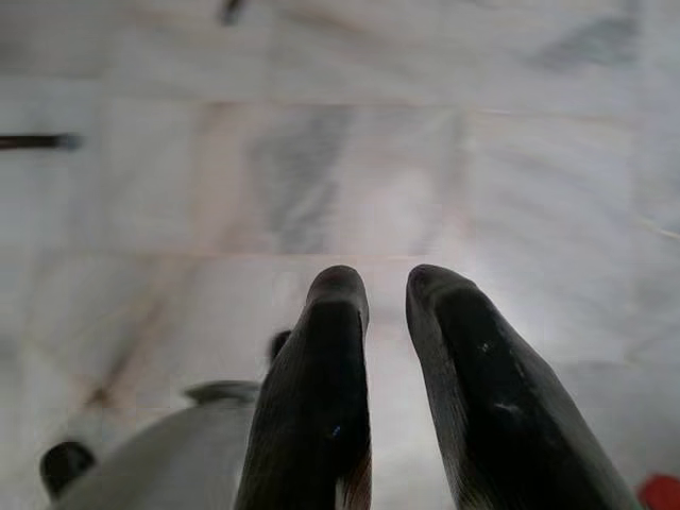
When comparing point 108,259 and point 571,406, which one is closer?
point 571,406

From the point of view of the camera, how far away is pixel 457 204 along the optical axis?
2.213 ft

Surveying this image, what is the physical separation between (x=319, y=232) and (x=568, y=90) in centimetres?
51.7

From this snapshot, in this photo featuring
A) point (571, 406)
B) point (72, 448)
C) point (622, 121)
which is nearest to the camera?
point (571, 406)

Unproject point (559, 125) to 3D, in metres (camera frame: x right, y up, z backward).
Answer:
(0.381, 0.221, -0.749)

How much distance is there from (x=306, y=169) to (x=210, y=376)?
35.5cm

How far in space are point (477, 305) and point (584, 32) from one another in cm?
92.1

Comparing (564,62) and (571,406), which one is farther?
(564,62)

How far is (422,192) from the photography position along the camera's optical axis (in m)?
0.676

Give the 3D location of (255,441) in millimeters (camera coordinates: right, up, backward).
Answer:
(-12, -26, -60)

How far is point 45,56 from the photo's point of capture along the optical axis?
2.756 ft

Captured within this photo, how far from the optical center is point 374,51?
2.481ft

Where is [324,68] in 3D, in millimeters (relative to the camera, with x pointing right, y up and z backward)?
(-29, 323, -754)

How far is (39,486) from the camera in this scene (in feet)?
2.087

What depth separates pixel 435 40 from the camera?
0.761m

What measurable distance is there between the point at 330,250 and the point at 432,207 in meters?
0.172

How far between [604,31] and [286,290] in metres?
0.737

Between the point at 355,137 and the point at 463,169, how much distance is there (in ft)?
0.599

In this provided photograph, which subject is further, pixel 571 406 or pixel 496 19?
pixel 496 19

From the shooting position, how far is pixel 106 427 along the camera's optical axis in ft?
2.123

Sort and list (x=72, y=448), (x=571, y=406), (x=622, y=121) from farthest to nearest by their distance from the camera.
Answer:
(x=622, y=121), (x=72, y=448), (x=571, y=406)

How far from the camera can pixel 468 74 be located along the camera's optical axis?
0.748 metres

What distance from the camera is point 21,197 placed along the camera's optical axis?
80.2 cm
